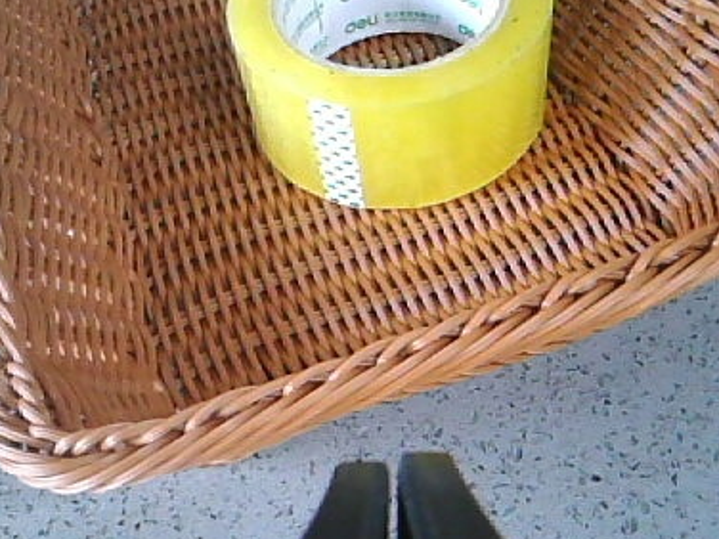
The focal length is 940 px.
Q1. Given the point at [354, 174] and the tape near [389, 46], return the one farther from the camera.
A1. the tape near [389, 46]

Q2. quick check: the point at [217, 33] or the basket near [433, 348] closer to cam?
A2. the basket near [433, 348]

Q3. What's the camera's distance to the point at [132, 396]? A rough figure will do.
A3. roughly 0.27 metres

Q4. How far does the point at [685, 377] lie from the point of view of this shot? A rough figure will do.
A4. roughly 0.29 metres

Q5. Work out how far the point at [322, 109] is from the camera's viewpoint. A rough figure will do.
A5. roughly 0.29 metres

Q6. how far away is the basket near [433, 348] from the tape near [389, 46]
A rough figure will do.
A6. roughly 0.19 metres

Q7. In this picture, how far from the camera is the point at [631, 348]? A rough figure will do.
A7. roughly 0.29 metres

